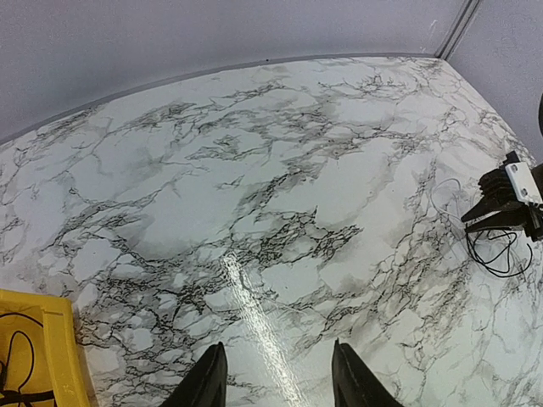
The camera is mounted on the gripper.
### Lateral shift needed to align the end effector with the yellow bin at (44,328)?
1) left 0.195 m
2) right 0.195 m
1) left 0.195 m

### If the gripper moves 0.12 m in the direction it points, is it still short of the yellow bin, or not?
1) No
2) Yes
1) No

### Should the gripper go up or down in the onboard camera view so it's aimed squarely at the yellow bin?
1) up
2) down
2) down

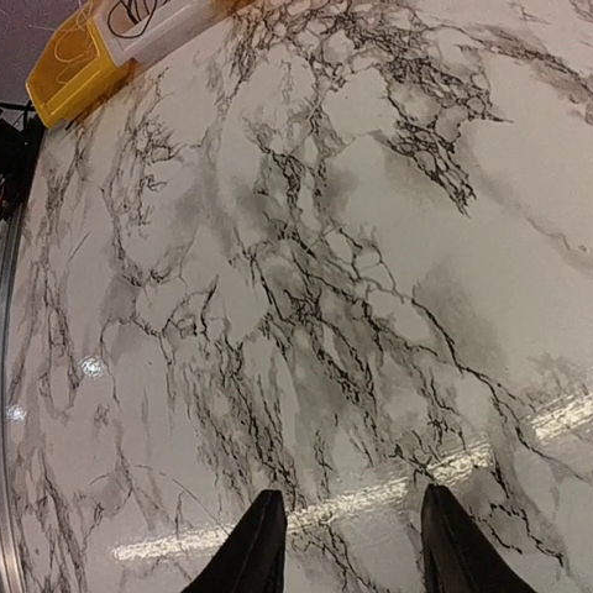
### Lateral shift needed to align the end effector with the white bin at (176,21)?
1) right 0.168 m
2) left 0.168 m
2) left 0.168 m

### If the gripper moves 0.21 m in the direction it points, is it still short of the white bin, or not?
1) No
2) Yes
2) Yes

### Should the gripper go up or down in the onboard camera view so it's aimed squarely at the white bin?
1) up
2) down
1) up

